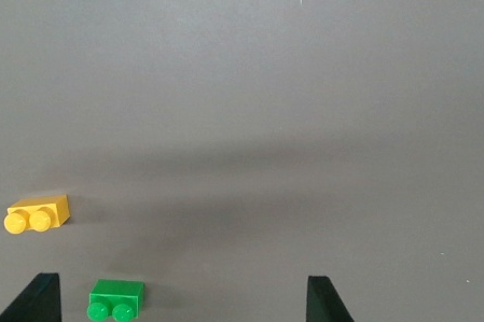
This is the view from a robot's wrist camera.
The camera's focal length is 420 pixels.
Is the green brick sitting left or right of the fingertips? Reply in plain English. The lateral correction needed for the green brick is to the left.
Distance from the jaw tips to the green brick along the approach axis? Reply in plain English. Projected onto the approach axis, the distance from the fingertips to the green brick comes to 34.7 centimetres.
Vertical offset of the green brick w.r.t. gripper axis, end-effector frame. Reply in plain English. In the gripper frame, the vertical correction needed to align with the green brick is 18.9 centimetres down.
